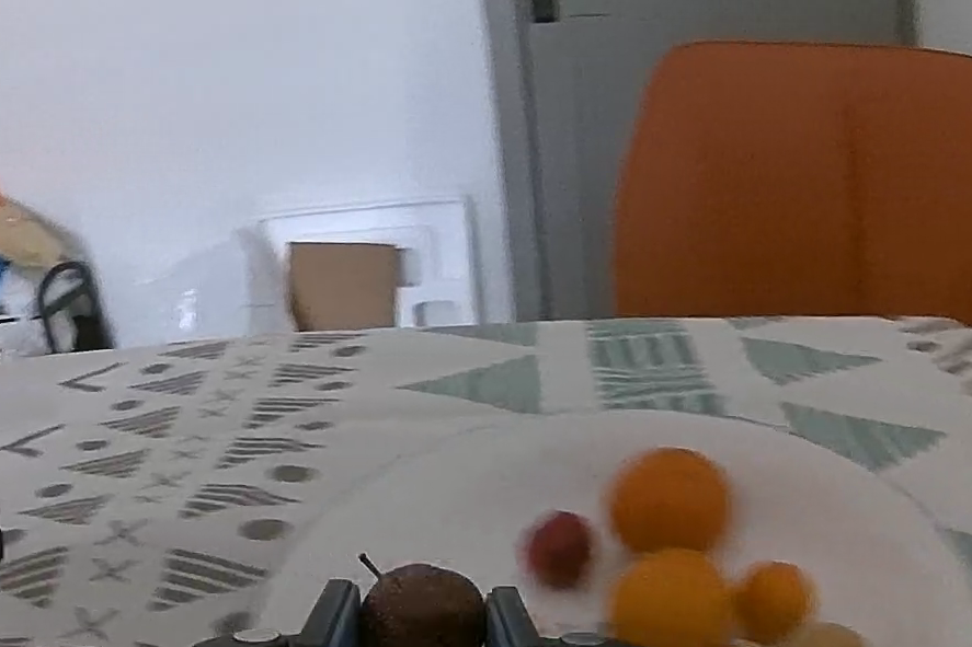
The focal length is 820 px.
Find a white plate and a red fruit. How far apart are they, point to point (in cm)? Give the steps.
White plate: at (461, 505), depth ≈ 28.6 cm
Red fruit: at (559, 550), depth ≈ 26.5 cm
Difference in the image plane ≈ 3.4 cm
Depth difference = 28.6 − 26.5 = 2.1 cm
Total distance = √(difference in the image plane² + depth difference²) = √(3.4² + 2.1²) = 4.0 cm
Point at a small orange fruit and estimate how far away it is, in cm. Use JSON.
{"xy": [773, 599], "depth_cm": 22.3}
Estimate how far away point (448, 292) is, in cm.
174.0
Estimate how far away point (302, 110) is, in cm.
164.2
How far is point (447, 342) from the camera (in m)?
0.48
